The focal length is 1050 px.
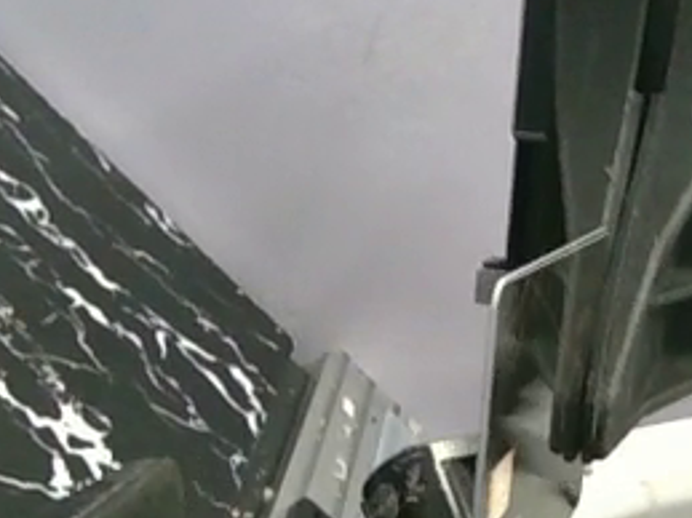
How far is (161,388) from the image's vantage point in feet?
1.999

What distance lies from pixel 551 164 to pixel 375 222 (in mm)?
504

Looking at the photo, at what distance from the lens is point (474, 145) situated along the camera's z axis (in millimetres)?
728

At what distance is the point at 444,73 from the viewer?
714mm

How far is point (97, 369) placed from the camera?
0.575m

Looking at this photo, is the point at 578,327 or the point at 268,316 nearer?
the point at 578,327

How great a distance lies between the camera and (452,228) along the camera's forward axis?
0.758 metres

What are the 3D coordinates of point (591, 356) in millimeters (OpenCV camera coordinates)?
(46, 18, 193)

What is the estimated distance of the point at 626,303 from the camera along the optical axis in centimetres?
19.7

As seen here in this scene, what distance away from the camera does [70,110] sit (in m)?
0.753

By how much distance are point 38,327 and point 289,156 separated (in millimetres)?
247

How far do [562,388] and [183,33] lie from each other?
1.901 ft

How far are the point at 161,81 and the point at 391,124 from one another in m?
0.157

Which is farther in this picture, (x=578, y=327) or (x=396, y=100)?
(x=396, y=100)

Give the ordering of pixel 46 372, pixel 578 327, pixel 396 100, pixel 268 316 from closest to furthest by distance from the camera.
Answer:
1. pixel 578 327
2. pixel 46 372
3. pixel 396 100
4. pixel 268 316

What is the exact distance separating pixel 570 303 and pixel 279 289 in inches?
23.51

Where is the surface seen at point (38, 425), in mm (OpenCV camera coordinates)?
(-144, 80, 512)

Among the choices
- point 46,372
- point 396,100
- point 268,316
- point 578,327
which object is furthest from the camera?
point 268,316

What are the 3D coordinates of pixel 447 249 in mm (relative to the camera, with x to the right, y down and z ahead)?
(75, -6, 765)

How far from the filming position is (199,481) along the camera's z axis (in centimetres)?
57.5

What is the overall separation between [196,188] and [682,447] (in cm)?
40.6

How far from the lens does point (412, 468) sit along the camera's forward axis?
0.498 meters
